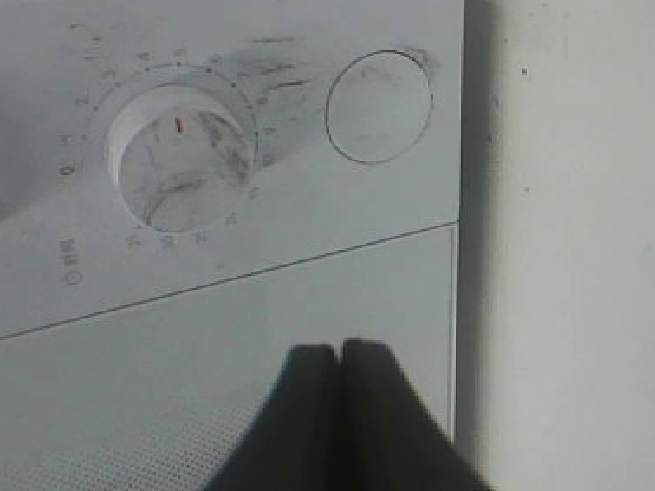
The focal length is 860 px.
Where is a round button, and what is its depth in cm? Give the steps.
Location: (378, 103)
Opposite edges: (337, 149), (419, 67)
Size in pixels = sqrt((419 - 337)^2 + (149 - 67)^2) = 116 px
Actual size: about 3.5 cm
Depth = focal length * actual size / size in pixels = 860 * 3.5 / 116 = 25.9 cm
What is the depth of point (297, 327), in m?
0.279
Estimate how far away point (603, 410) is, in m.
0.263
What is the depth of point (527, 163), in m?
0.275
